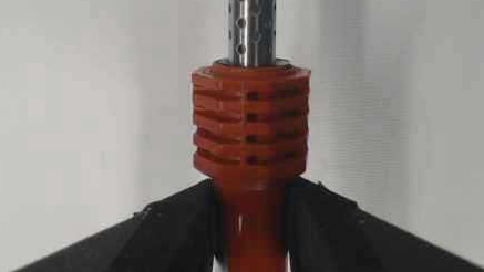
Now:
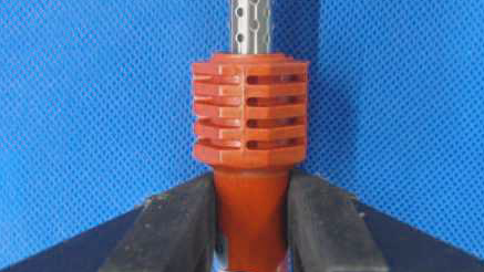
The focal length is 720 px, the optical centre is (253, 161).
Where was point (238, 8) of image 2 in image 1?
moved
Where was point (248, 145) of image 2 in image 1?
moved
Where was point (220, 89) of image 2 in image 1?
moved
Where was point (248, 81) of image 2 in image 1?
moved
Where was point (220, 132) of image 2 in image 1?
moved
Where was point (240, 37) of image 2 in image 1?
moved
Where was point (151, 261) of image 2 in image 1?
on the gripper
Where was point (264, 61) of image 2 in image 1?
moved
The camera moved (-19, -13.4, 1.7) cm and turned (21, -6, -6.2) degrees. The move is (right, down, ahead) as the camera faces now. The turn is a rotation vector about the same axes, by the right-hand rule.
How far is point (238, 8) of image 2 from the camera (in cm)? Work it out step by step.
Same point in image 1: it moved, so can't triangulate
Estimated depth ~ 14.9 cm
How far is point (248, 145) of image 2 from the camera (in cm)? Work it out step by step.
Same point in image 1: it moved, so can't triangulate
Estimated depth ~ 14.7 cm
